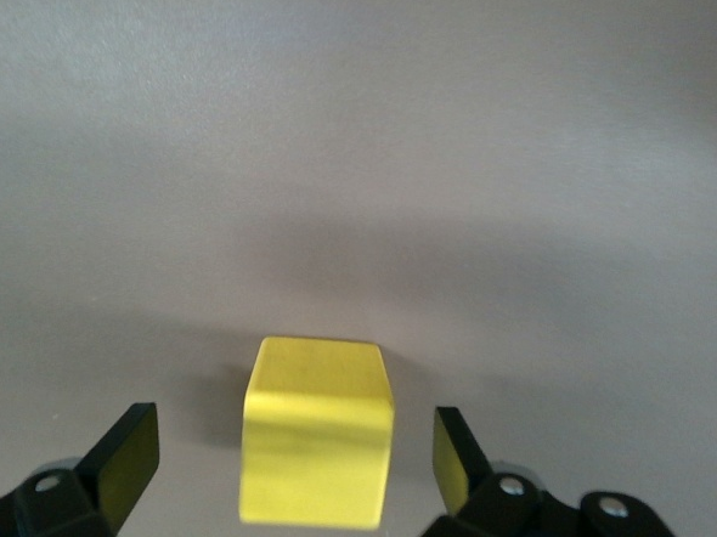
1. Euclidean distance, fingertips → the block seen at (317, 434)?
The gap is 1 cm.
